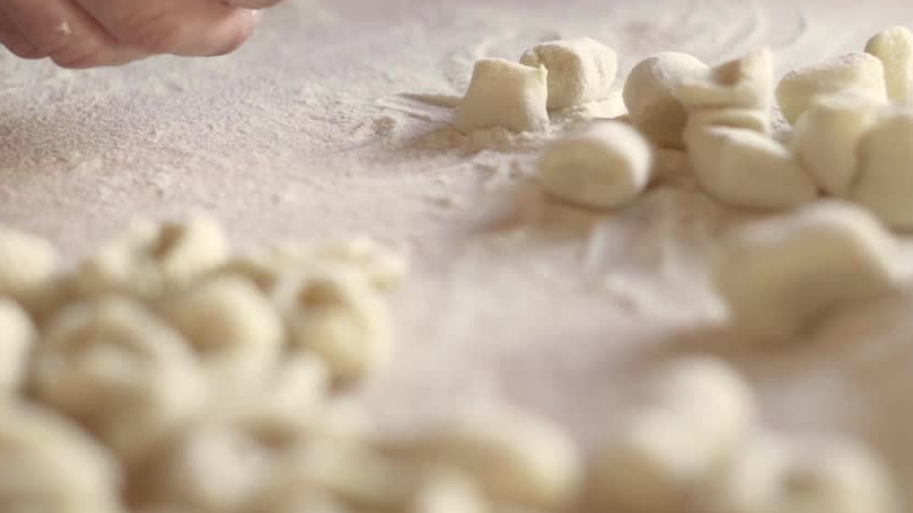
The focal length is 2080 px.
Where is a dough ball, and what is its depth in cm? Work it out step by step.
Position in the image: (747, 170)
Edges: (686, 143), (817, 197)
Apparent size = sqrt((817 - 686)**2 + (197 - 143)**2) = 142 px
Physical size ~ 3.0 cm
Depth = focal length * physical size / apparent size = 2080 * 3.0 / 142 = 43.9 cm
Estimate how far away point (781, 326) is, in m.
0.390
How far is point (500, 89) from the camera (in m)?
0.488
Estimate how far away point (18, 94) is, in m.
0.520
